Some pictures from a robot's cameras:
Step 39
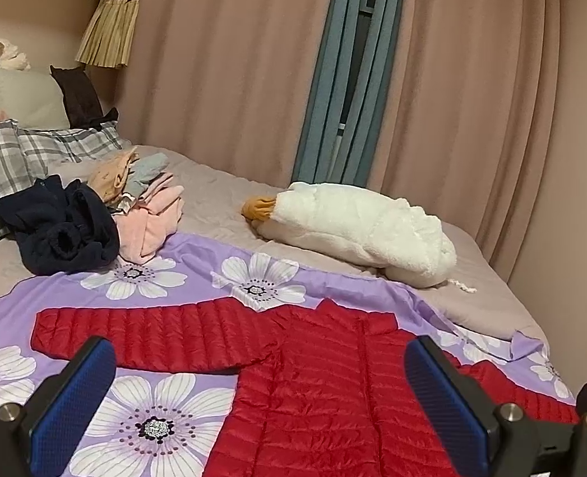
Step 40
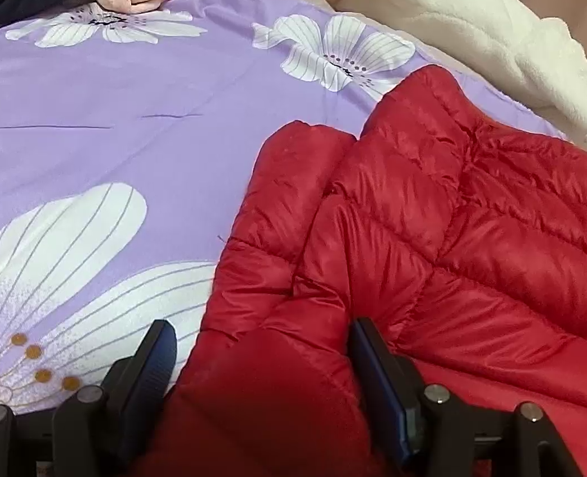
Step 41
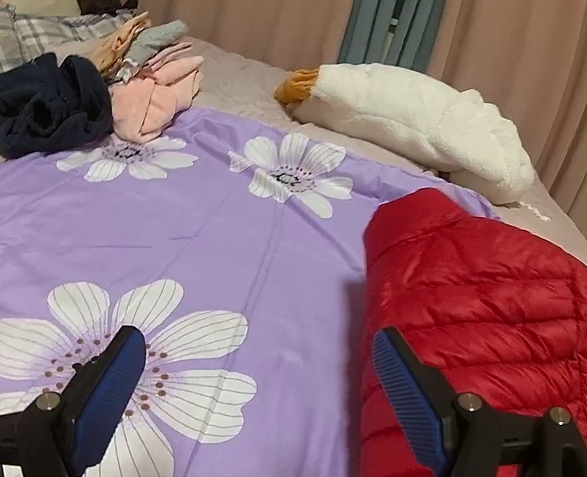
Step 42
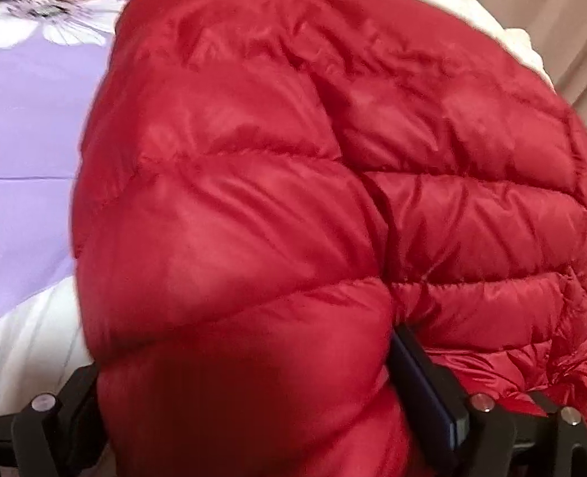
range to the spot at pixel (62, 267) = 0.112 m
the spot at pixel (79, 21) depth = 0.249 m
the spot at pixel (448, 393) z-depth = 0.067 m
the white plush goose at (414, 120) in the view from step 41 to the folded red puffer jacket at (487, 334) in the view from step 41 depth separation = 0.433 m
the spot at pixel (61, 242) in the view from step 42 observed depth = 0.118 m
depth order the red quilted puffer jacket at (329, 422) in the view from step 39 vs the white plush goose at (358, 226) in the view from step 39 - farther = The white plush goose
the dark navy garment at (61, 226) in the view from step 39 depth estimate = 0.657 m
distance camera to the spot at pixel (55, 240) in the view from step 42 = 0.117 m
